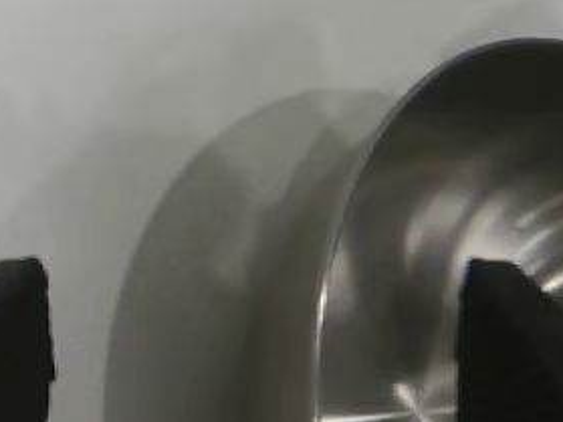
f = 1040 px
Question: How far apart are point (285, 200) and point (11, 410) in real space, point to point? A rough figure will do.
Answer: 26 cm.

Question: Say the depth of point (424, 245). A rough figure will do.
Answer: 37 cm.

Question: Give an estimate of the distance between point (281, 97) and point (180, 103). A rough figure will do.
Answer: 4 cm.

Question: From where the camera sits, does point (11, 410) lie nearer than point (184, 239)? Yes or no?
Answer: Yes.

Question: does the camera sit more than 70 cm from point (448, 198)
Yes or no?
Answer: No.

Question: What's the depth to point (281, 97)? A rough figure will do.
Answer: 37 cm.

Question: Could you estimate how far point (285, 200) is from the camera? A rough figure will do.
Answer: 36 cm.

